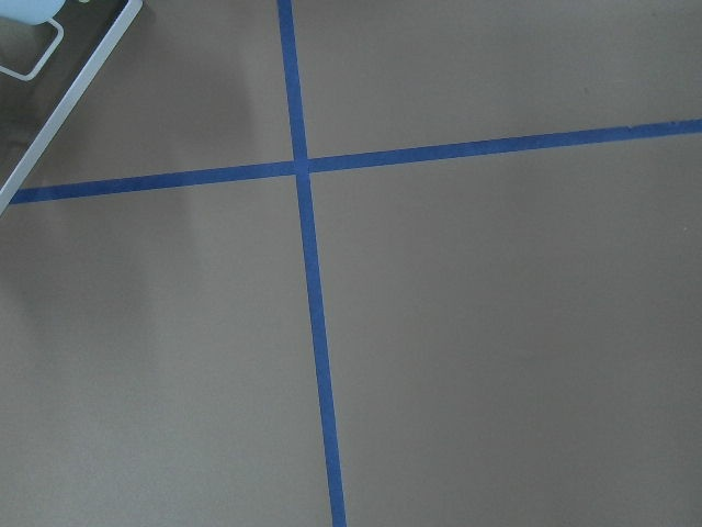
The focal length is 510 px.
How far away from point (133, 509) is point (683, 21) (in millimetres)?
535

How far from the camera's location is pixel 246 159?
1.219 ft

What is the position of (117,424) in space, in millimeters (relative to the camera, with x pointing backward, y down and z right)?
(-382, 118, -175)

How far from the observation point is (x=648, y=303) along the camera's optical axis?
0.369m

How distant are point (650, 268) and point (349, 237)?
218 mm

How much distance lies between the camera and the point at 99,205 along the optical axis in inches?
14.75

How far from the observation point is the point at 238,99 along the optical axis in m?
0.369

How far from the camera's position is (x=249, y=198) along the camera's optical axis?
0.375m

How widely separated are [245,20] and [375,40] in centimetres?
9.5

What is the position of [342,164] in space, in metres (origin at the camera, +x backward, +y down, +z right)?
(-0.366, -0.073, -0.006)

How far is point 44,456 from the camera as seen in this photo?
38.1 cm

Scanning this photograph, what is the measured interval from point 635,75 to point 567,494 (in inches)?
12.24

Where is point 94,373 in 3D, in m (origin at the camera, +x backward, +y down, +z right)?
(-0.381, 0.080, -0.192)

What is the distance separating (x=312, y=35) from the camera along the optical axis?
1.186 ft

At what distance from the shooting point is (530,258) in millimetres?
368

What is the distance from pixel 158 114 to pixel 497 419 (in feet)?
1.099

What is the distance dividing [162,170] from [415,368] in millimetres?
235

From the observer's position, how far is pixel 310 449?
0.384 metres
